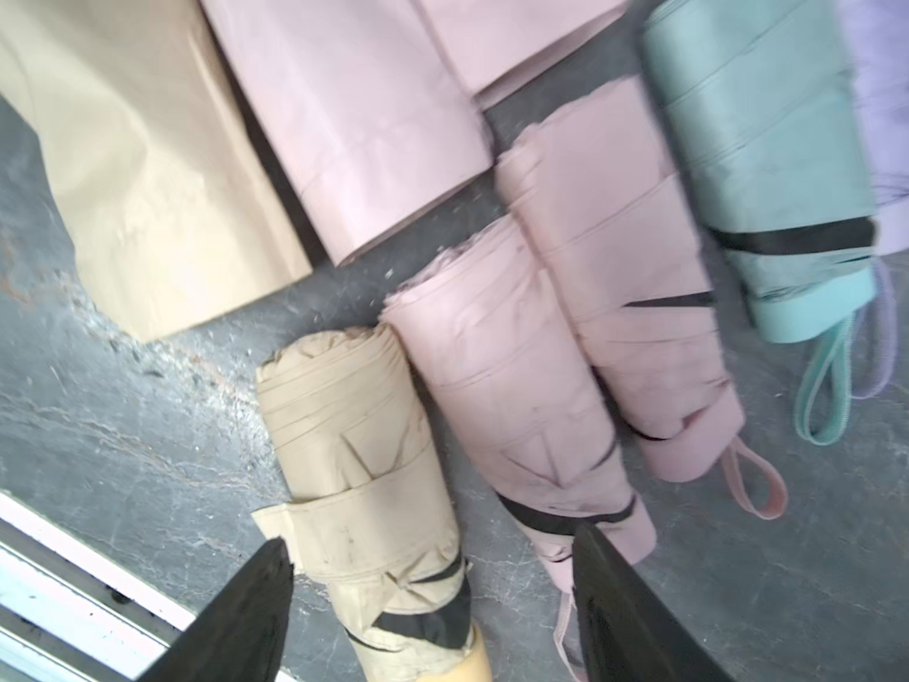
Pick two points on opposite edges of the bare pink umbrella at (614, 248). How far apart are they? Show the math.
True span: about 15.8 cm
Edges: (559, 109), (704, 473)
Apparent span = sqrt((704 - 559)^2 + (473 - 109)^2) = 392 px
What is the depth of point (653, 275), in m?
0.157
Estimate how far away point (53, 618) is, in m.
0.173
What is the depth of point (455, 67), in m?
0.159
